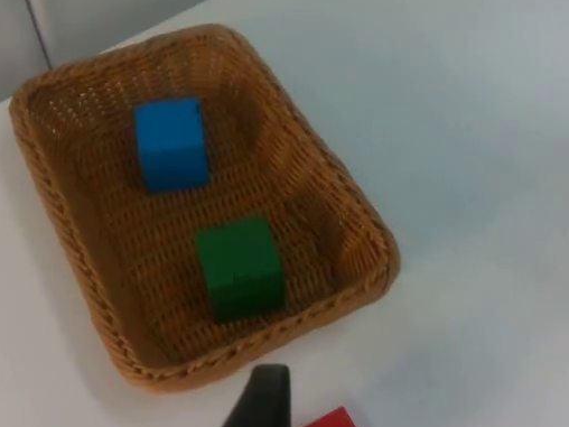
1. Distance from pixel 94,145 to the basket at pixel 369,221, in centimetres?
They're about 24.8 centimetres apart.
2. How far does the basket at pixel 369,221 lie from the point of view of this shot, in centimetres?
Estimated at 46.4 centimetres.
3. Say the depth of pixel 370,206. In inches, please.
The depth is 18.6 inches.
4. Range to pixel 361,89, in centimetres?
Maybe 63.4 centimetres.
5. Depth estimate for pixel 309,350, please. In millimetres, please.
Roughly 481 millimetres.
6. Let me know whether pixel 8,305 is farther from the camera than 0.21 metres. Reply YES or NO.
YES
